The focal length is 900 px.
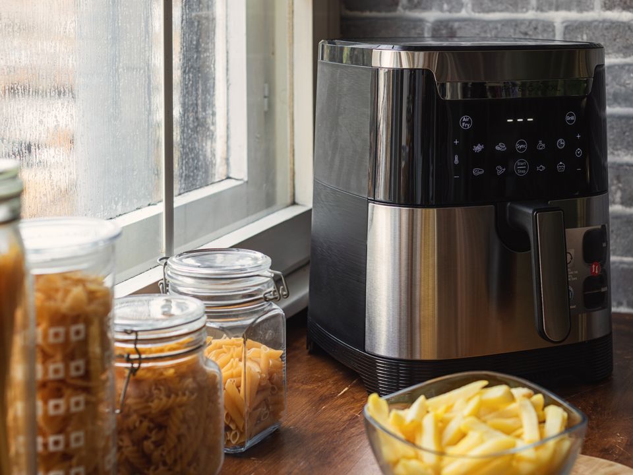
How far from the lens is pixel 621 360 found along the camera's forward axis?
111 cm

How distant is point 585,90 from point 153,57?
1.57 ft

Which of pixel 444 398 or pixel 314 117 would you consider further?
pixel 314 117

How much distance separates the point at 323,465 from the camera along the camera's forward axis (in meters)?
0.84

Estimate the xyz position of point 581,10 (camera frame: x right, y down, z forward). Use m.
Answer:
(0.38, -0.33, 1.29)

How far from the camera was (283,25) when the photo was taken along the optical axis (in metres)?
1.36

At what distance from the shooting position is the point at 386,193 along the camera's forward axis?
0.93m

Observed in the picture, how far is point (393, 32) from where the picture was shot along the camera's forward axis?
139 cm

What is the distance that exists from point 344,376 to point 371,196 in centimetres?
23

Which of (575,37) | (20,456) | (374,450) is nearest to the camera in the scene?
(20,456)

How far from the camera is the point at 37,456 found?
0.62 metres

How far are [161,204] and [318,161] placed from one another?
7.6 inches

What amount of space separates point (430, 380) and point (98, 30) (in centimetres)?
49

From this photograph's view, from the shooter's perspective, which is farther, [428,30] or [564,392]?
[428,30]

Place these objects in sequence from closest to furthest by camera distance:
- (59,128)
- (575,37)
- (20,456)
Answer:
(20,456) → (59,128) → (575,37)

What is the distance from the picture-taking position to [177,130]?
1.10 metres

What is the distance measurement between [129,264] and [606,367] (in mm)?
557

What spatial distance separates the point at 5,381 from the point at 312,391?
497 mm

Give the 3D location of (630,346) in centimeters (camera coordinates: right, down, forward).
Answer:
(41, 14, 117)

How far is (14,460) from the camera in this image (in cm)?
59

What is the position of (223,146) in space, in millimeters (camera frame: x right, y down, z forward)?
(-125, -123, 1221)

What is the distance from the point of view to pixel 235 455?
856mm

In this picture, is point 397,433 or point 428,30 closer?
point 397,433
